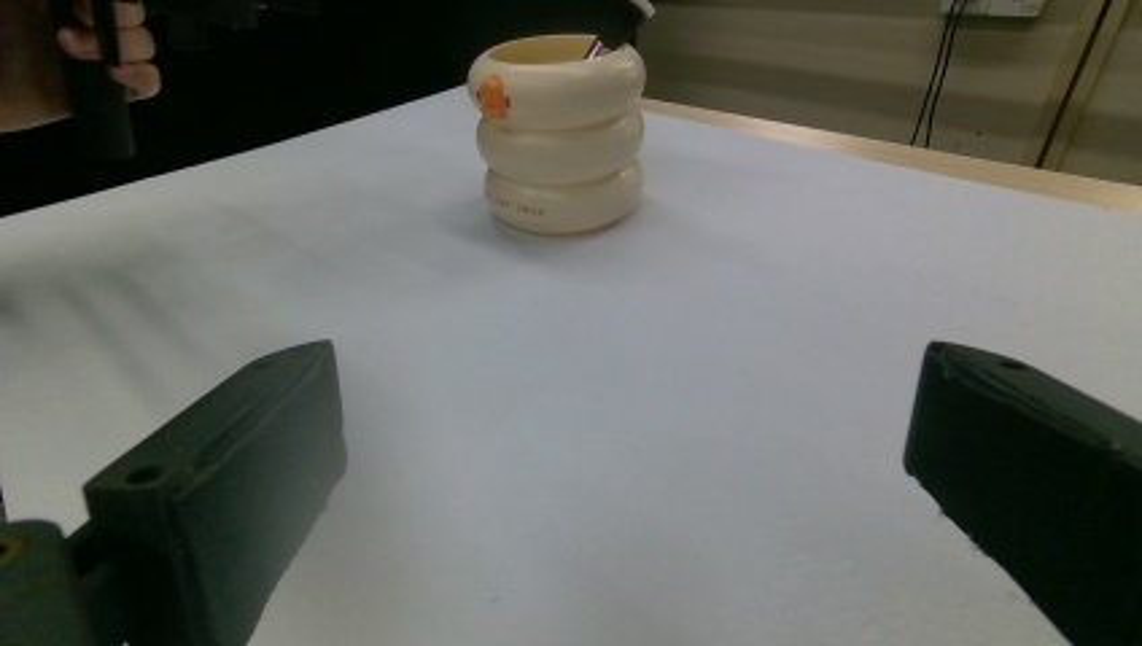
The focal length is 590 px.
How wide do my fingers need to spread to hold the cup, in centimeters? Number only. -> 10
